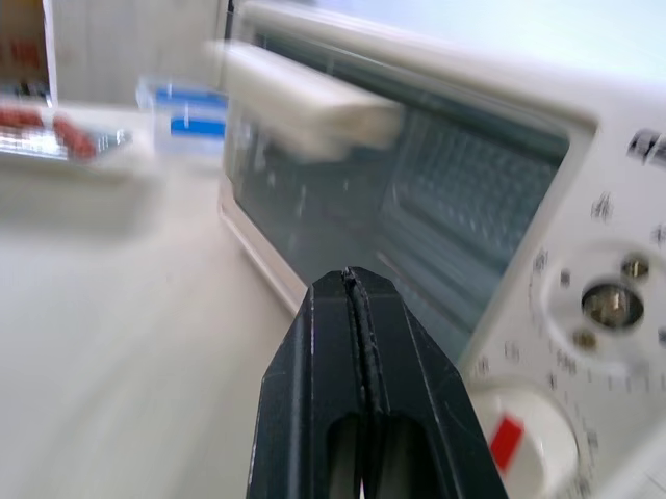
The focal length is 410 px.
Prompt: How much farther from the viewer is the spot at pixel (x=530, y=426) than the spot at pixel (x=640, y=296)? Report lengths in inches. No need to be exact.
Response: 1 in

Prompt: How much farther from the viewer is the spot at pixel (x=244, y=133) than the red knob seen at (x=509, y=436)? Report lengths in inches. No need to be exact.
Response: 7 in

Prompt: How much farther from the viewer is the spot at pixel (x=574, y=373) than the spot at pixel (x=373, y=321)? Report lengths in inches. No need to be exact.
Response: 3 in

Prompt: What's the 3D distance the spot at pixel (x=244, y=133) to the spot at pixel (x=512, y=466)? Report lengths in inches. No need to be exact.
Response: 11 in

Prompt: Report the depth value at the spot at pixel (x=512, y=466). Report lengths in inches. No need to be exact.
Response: 6 in

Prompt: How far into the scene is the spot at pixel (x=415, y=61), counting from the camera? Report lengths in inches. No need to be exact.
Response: 7 in

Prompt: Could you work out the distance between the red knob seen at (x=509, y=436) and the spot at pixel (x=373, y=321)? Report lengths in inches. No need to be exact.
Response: 5 in

